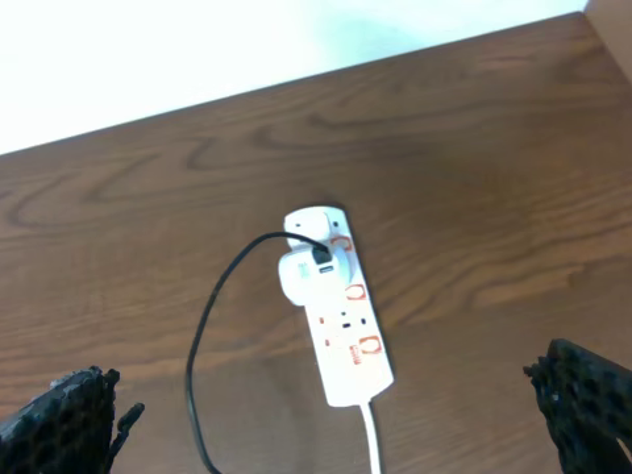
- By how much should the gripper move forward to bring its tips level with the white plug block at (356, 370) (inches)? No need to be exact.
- 10 in forward.
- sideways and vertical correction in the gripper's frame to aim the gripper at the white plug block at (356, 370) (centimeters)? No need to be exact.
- The sideways and vertical offset from the gripper's axis to the white plug block at (356, 370) is 4 cm right and 21 cm down.
